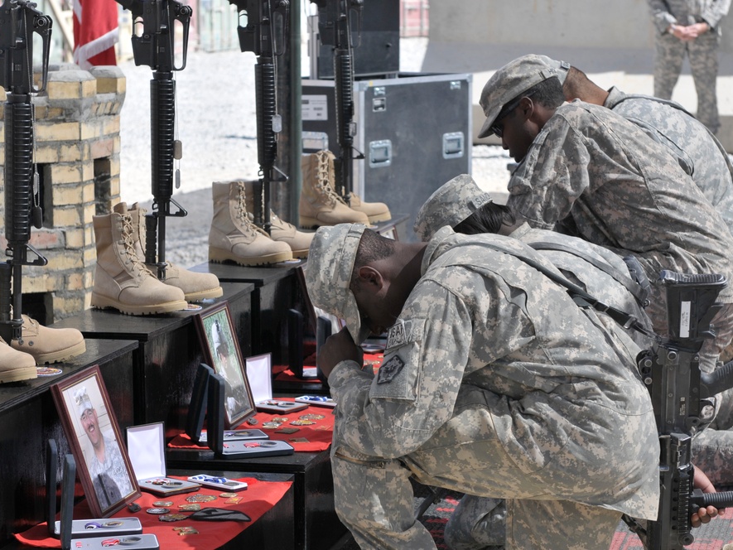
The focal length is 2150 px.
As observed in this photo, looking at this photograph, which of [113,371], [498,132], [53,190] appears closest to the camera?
[113,371]

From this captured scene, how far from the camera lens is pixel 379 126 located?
12.0 metres

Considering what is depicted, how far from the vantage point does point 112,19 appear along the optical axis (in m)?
10.6

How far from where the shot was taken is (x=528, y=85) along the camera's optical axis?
22.8 feet

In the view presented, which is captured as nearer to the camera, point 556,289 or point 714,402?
point 556,289

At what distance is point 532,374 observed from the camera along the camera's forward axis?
15.0 ft

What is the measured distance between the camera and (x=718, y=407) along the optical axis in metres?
7.88

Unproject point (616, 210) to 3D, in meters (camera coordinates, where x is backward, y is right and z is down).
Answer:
(-6.82, 0.79, -0.20)

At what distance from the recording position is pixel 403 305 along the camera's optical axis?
468cm

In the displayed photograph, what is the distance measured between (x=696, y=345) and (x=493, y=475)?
0.86 meters

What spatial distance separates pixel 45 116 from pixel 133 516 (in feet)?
13.3

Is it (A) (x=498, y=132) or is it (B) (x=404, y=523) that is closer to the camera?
(B) (x=404, y=523)

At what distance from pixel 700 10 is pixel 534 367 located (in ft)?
57.9

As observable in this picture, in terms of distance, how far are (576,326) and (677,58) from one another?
18169mm

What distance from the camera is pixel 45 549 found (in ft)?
16.0

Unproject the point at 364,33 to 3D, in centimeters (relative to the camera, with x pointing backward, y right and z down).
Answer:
(-1306, -2, -147)

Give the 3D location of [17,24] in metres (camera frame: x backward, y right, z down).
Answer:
(-5.28, -0.86, -0.62)

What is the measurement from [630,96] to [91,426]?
288 cm

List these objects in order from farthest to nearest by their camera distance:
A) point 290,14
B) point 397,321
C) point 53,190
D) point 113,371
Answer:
point 290,14
point 53,190
point 113,371
point 397,321

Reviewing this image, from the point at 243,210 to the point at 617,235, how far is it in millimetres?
1636

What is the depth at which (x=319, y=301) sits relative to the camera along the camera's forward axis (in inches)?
187

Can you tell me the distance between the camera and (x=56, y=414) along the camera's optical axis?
529 cm

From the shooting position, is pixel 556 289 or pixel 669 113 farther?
pixel 669 113
